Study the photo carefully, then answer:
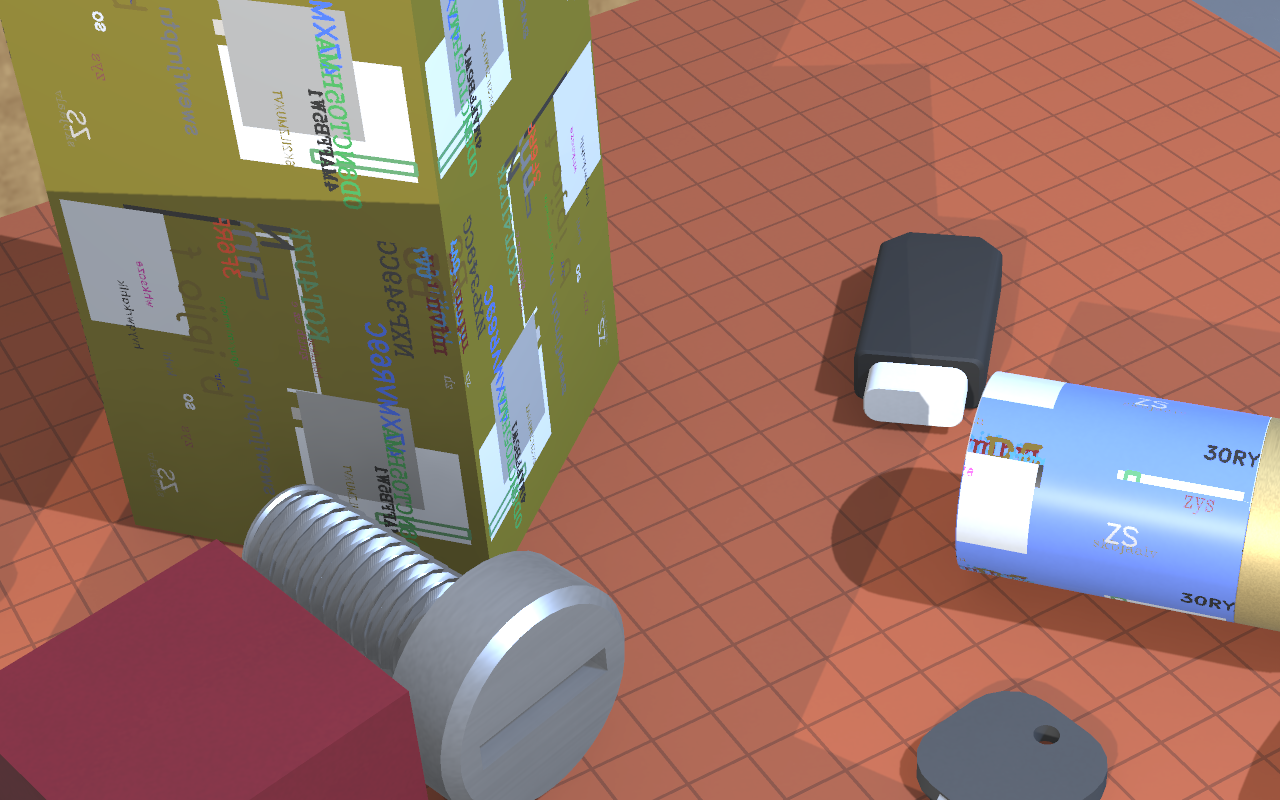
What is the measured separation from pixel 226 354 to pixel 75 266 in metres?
0.03

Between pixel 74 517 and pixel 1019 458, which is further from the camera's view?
pixel 74 517

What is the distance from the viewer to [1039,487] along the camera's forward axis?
0.36 metres

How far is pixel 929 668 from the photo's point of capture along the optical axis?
0.37 m

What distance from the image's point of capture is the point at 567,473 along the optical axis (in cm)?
41.1

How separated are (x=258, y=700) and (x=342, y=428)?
0.242 ft

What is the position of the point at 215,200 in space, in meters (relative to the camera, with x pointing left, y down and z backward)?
(0.065, -0.030, -0.352)

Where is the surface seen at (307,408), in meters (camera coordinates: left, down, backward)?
(0.054, 0.001, -0.374)

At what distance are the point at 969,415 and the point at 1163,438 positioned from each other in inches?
2.46

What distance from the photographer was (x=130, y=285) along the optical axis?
369 millimetres

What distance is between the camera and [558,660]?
13.30 inches

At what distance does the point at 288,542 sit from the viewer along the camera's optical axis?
362 mm

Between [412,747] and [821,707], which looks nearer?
[412,747]

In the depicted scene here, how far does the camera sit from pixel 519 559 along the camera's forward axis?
13.41 inches

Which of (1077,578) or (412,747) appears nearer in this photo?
(412,747)

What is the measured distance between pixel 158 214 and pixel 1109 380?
0.17m

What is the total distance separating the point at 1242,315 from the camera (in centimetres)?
43.4
